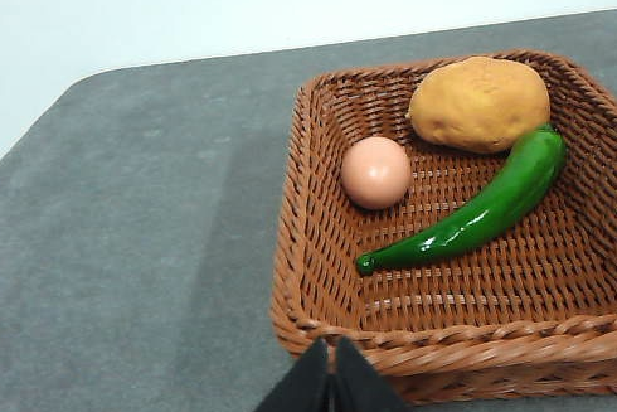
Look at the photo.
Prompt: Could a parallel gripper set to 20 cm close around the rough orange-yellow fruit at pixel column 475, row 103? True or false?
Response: True.

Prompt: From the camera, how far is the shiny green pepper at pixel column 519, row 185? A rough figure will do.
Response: Roughly 33 cm from the viewpoint.

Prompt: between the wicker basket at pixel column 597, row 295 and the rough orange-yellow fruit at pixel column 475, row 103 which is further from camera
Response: I'd go with the rough orange-yellow fruit.

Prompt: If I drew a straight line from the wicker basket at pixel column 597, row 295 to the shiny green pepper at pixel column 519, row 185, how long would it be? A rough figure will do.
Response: The distance is about 7 cm.

